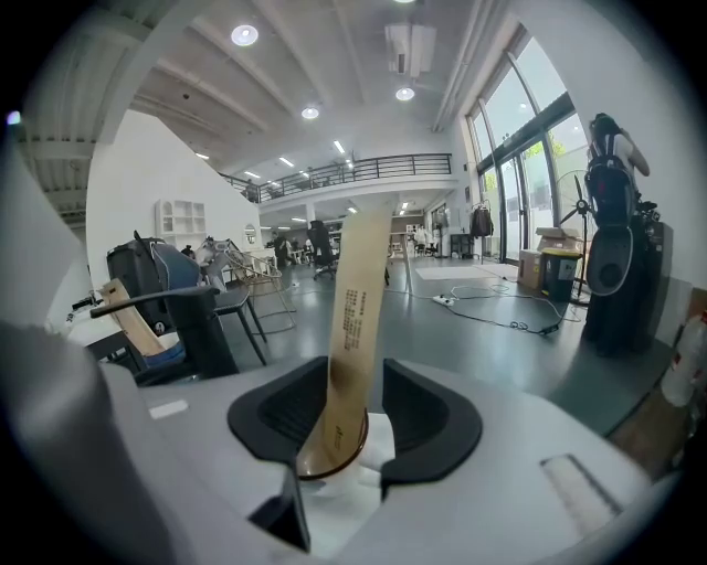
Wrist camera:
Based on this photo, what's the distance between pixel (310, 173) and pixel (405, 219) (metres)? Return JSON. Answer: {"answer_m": 4.66}
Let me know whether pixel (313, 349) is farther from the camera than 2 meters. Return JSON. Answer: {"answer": false}
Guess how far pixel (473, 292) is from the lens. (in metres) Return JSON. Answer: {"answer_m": 1.75}
